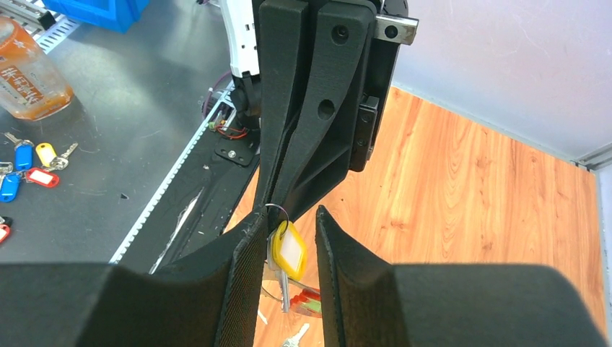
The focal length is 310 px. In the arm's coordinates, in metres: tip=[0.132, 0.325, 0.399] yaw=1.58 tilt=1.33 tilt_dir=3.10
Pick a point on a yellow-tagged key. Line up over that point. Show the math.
Yellow-tagged key: pixel (287, 242)
Going straight down, the gripper lands at: (287, 217)
Error right in the image ≈ 0.001 m
Error up in the image ≈ -0.012 m
Image right, in the arm's axes = (cos(yaw), sin(yaw)) = (cos(1.58), sin(1.58)) = (-0.009, 1.000)
Image up, in the arm's axes = (-sin(yaw), cos(yaw)) = (-1.000, -0.009)
Move = error right × image right + error up × image up = 0.001 × (-0.009, 1.000) + (-0.012) × (-1.000, -0.009) = (0.012, 0.001) m
Target = tip + move = (0.132, 0.325) + (0.012, 0.001) = (0.144, 0.326) m
Distance to move = √(0.012² + 0.001²) = 0.012 m
Lined up to begin with (within 0.02 m)? 0.012 < 0.02, so yes
